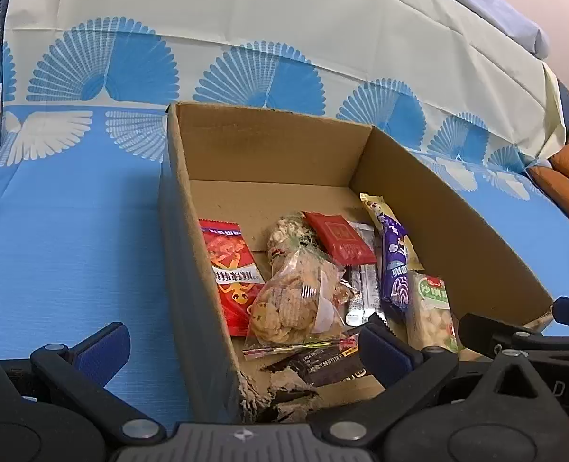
The distance between the lens and the spot at (x=431, y=257) is 383 millimetres.
Of the two, the spot at (x=529, y=278) and the spot at (x=395, y=249), the farther is the spot at (x=395, y=249).
Comparing the spot at (x=477, y=262) and the spot at (x=66, y=188), the more distant object is the spot at (x=66, y=188).
Out of the spot at (x=406, y=159) and the spot at (x=358, y=2), closest to the camera is the spot at (x=406, y=159).
